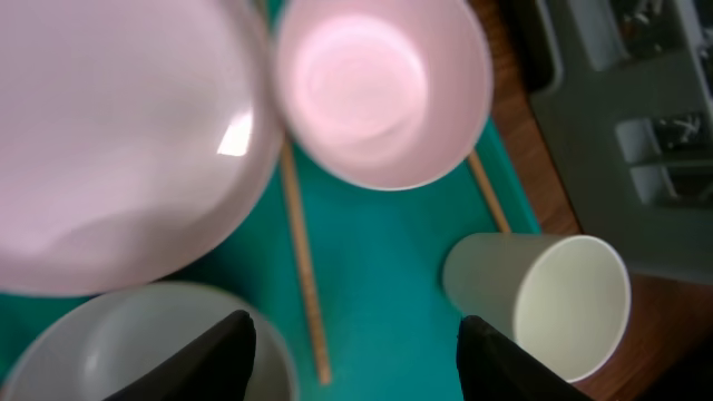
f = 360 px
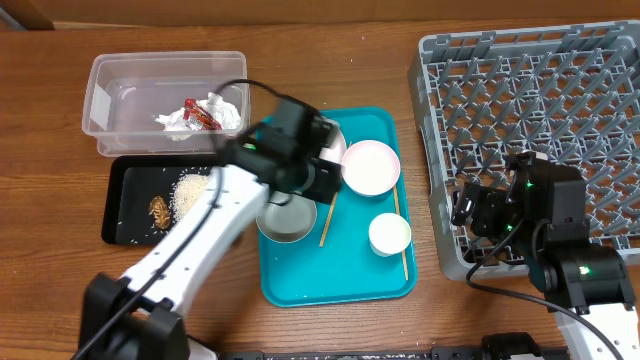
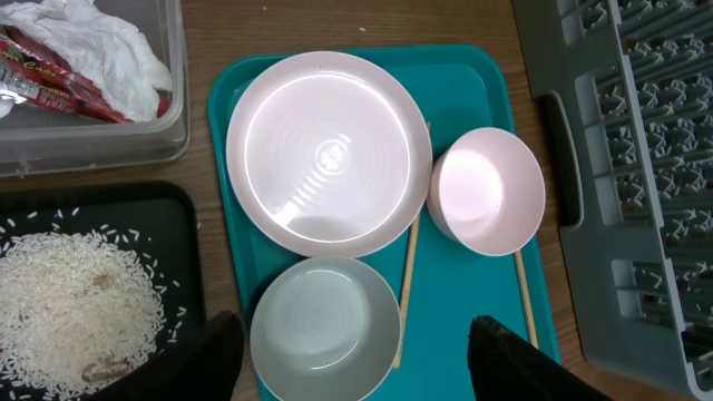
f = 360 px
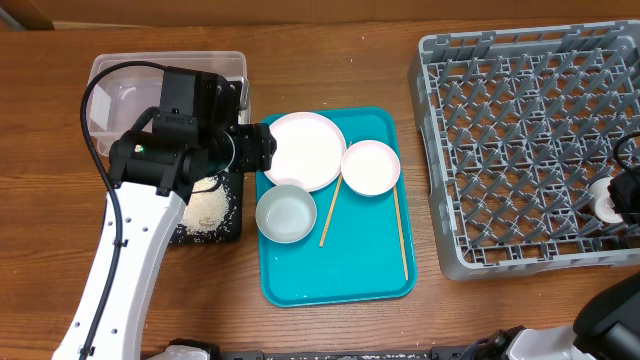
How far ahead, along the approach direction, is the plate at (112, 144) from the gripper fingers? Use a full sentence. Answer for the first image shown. The forward offset of the plate at (112, 144) from the gripper's fingertips along the approach axis is 11.1 cm.
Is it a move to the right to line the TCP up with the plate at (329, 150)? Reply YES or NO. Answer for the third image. NO.
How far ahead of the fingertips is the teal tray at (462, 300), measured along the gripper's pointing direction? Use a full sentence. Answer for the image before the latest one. The axial distance from the jaws to the teal tray at (462, 300) is 21.7 cm.
